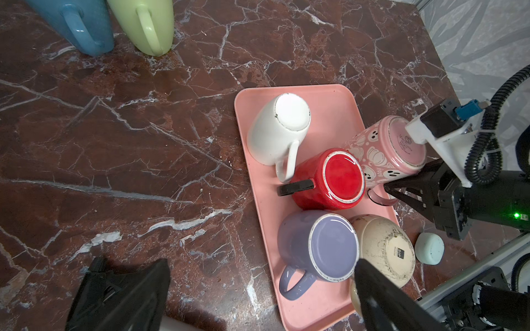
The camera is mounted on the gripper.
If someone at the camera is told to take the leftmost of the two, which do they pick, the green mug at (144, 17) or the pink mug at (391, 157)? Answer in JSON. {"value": "the green mug"}
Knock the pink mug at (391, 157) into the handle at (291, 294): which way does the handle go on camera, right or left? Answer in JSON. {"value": "left"}
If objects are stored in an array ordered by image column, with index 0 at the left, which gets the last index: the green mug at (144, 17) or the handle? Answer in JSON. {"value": "the handle"}
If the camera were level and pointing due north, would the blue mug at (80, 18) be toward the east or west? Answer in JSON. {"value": "west"}
